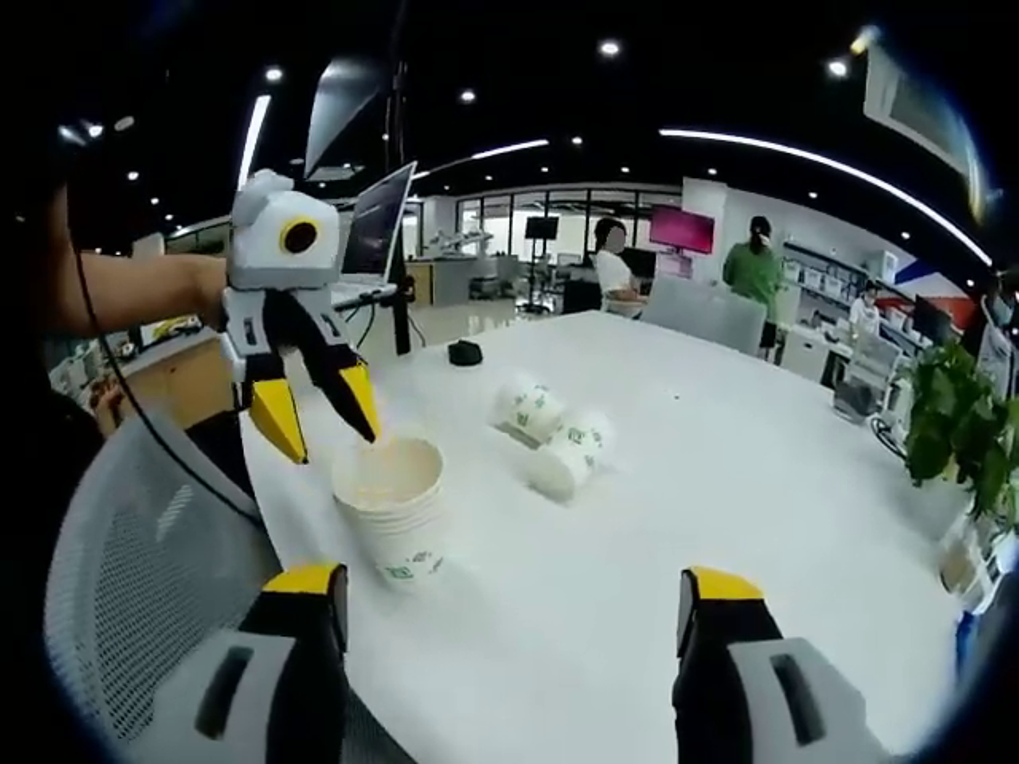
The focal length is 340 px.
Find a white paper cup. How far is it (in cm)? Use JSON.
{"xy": [581, 441], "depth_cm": 30.9}
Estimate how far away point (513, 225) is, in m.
5.21
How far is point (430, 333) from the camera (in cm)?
349.2
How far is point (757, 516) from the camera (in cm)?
28.3
